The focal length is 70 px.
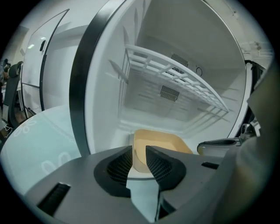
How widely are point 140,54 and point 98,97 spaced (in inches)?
9.39

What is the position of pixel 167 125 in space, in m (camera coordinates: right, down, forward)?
(0.139, 0.065, 0.321)

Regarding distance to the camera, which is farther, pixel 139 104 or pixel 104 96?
pixel 139 104

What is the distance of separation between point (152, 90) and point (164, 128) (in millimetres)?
206

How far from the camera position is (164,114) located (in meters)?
0.300

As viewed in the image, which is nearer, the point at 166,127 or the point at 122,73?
the point at 122,73

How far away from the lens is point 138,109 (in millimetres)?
278

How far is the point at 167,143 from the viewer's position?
0.217 m

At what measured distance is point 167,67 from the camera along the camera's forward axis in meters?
0.090

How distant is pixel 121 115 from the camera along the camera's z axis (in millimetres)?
280

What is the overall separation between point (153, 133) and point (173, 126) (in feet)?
0.604

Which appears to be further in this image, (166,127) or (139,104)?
(166,127)

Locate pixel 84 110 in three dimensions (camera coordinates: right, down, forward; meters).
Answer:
(-0.051, -0.002, 0.050)

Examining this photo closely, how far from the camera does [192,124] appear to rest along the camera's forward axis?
28.9 centimetres

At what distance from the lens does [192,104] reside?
0.288 metres

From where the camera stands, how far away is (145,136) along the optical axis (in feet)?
0.662

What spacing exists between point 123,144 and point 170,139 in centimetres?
16.7
